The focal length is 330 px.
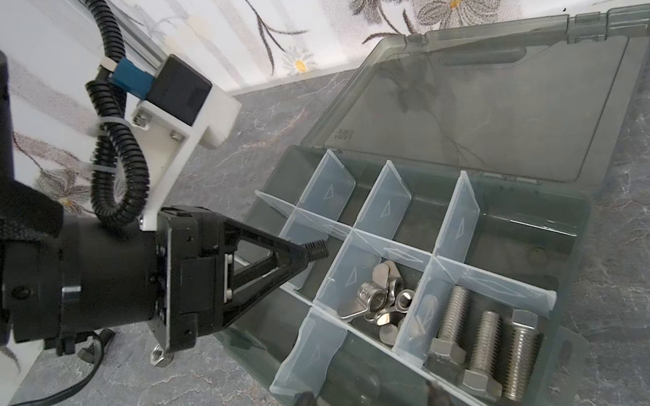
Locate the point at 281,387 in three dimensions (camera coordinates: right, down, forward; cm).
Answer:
(-2.9, 12.4, 23.7)

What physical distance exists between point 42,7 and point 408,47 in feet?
2.000

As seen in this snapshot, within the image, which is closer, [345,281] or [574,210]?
[574,210]

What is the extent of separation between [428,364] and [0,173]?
0.242m

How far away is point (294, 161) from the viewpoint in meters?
0.389

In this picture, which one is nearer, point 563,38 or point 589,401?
point 589,401

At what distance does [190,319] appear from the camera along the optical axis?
0.178 m

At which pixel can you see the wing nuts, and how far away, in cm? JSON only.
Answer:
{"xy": [375, 295], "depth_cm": 25.1}

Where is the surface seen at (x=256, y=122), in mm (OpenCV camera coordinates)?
(-106, -122, 572)

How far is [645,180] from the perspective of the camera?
0.664 ft

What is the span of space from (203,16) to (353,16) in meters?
0.282

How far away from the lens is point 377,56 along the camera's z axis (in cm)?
45.3

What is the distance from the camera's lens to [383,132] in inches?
14.66

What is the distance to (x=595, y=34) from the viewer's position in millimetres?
280

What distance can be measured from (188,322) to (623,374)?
0.794 ft

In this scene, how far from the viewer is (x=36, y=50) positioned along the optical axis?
0.629 meters

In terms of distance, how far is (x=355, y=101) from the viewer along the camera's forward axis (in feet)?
1.399

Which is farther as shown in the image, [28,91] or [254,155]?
[28,91]
